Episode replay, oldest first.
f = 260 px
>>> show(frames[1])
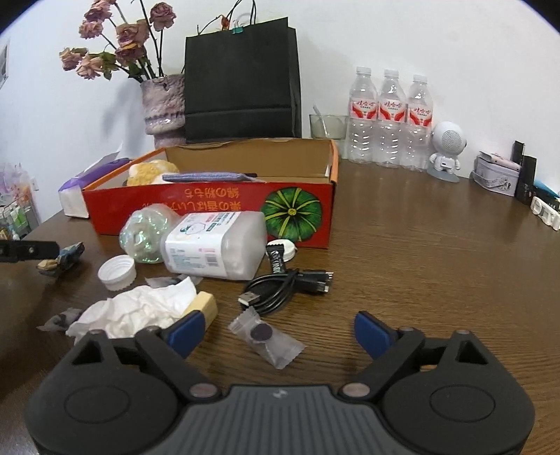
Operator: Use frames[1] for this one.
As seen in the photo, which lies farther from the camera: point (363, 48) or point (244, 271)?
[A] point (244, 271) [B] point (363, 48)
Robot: [B]
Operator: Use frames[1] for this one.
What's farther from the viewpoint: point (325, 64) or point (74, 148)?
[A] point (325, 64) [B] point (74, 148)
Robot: [B]
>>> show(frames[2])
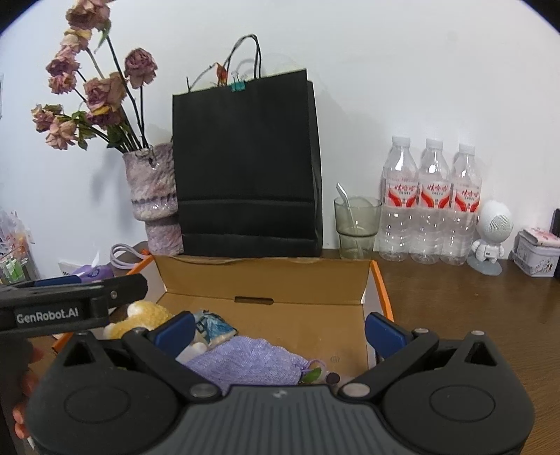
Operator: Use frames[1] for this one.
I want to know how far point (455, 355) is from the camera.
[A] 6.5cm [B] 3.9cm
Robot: [A]
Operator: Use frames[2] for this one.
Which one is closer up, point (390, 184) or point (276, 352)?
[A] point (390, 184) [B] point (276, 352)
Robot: [B]
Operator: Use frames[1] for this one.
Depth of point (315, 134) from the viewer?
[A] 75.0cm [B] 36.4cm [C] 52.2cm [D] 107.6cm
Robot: [C]
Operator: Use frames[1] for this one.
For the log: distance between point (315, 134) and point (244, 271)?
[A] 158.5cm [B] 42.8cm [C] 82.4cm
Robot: [B]
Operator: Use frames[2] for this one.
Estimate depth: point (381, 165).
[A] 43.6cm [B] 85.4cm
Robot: [A]
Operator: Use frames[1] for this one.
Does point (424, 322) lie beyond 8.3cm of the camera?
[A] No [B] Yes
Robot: [B]
